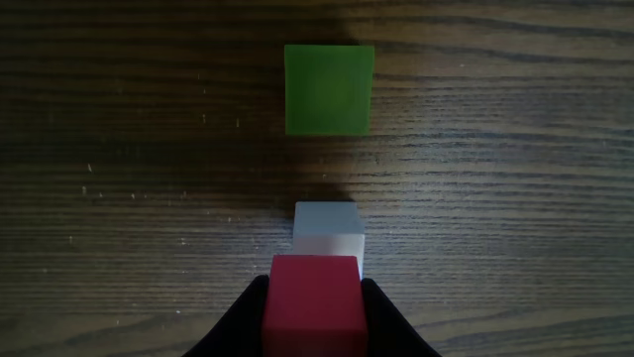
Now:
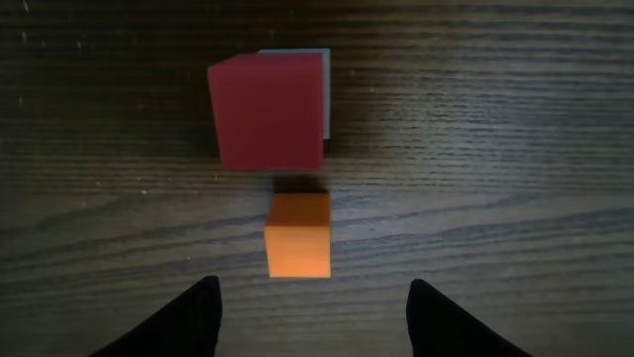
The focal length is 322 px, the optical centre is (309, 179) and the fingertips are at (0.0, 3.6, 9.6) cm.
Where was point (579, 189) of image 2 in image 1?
[564, 304]
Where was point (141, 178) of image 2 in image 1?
[176, 300]
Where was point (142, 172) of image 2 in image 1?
[178, 295]
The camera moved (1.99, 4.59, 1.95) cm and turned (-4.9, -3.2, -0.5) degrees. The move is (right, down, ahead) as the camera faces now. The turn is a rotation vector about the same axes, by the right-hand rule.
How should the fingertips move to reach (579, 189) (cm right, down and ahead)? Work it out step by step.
Same point in image 1: (564, 304)
Lens distortion: small
With the camera's turn undone = (564, 304) rotated by (4.9, 3.2, 0.5) degrees = (585, 281)
Disparity in y = 281 − 189 = 92 px
Pixels from centre = 281 − 179 = 102 px
Depth = (focal length × move down − pixels from centre × move ahead) / disparity = (322 × 4.59 − 102 × 1.95) / 92 = (1477.98 − 198.9) / 92 = 1279.08 / 92 = 13.9 cm
Right of the camera ≈ 11.8 cm
Down from the camera ≈ 0.5 cm
From the fingertips = (right, down, depth) − fingertips = (11.8, 0.5, 13.9) − (0.0, 3.6, 9.6) = (11.8, -3.1, 4.3) cm
Between the fingers? no
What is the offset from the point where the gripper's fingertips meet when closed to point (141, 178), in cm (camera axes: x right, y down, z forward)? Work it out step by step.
Same point in image 1: (176, 300)
Lens distortion: small
With the camera's turn undone = (176, 300) rotated by (4.9, 3.2, 0.5) degrees = (199, 266)
Disparity in y = 266 − 178 = 88 px
Pixels from centre = 266 − 179 = 87 px
Depth = (focal length × move down − pixels from centre × move ahead) / disparity = (322 × 4.59 − 87 × 1.95) / 88 = (1477.98 − 169.65) / 88 = 1308.33 / 88 = 14.9 cm
Right of the camera = (x − centre x) × depth / focal length = (141 − 309) × 14.9 / 322 = -7.8 cm
Down from the camera = (y − centre y) × depth / focal length = (178 − 179) × 14.9 / 322 = 0.0 cm
From the fingertips = (right, down, depth) − fingertips = (-7.8, 0.0, 14.9) − (0.0, 3.6, 9.6) = (-7.8, -3.6, 5.3) cm
Between the fingers? no
